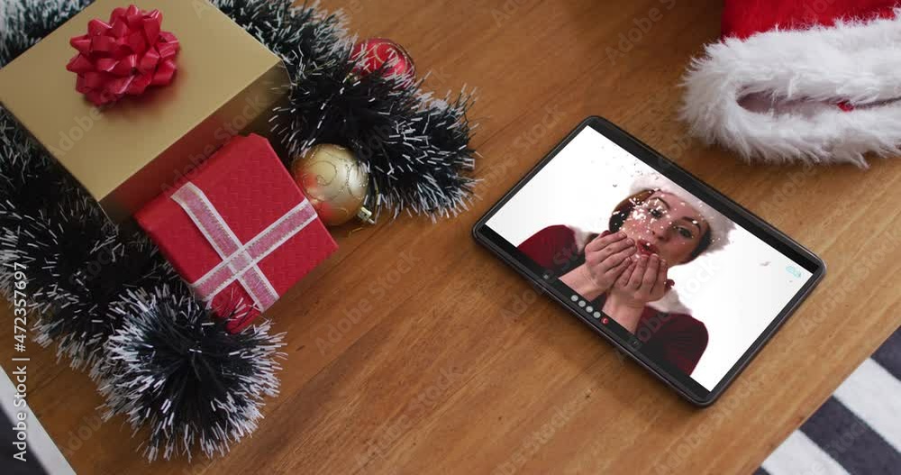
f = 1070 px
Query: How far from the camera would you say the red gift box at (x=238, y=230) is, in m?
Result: ~0.807 m
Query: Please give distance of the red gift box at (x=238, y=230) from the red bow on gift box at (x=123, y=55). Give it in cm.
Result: ~15.1 cm
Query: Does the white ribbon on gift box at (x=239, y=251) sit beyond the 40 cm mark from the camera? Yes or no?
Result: yes
